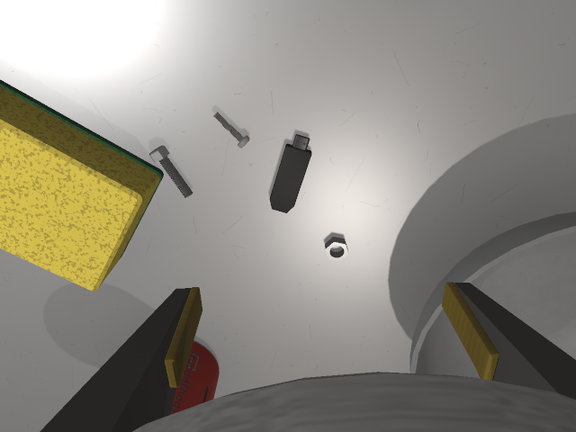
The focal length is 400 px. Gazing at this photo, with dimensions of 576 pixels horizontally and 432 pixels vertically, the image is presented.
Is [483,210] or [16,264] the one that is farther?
[16,264]

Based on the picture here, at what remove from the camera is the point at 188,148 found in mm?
226

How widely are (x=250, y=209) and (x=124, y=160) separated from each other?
0.247 feet

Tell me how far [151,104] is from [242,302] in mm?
140

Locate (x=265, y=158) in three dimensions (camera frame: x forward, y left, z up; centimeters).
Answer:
(22.7, 1.3, 3.2)

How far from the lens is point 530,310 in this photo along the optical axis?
10.42 inches

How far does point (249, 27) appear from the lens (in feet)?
0.644

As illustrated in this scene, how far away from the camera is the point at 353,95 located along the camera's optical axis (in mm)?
209

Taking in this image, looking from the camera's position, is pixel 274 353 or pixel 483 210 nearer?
pixel 483 210

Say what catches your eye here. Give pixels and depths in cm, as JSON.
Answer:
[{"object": "nut", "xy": [338, 254], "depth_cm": 25.1}, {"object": "sponge", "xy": [67, 192], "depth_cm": 20.0}, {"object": "plug", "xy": [291, 175], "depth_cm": 22.5}, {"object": "bolt", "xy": [170, 169], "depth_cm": 22.5}, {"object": "bowl", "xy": [512, 284], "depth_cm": 25.6}]

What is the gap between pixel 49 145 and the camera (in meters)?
0.191

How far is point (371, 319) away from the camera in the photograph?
278 millimetres

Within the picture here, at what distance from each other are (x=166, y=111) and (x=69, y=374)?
0.233 m

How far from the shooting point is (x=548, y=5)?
0.615ft

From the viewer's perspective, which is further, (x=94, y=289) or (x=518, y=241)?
(x=94, y=289)

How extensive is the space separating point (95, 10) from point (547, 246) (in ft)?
0.920

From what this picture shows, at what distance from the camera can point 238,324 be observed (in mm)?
285

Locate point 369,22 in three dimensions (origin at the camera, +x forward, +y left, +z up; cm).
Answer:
(19.3, -3.9, 9.4)
